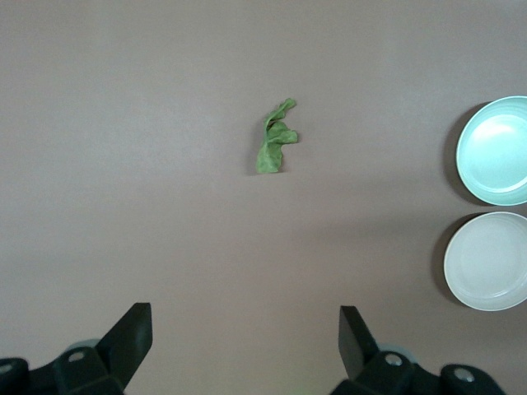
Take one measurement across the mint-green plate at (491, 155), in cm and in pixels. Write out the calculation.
Real span ≈ 18.4 cm
Edges: (491, 103), (491, 203)
Span in the image = 203 − 103 = 100 px
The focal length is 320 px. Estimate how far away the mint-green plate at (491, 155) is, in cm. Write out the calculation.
Depth = focal length × real span ÷ span in the image = 320 × 18.4 ÷ 100 = 58.9 cm
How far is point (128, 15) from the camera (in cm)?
57.2
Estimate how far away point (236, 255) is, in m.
0.635
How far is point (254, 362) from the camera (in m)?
0.668
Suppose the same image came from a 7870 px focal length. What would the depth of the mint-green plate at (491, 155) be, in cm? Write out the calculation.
Depth = focal length × real span ÷ span in the image = 7870 × 18.4 ÷ 100 = 1448.1 cm
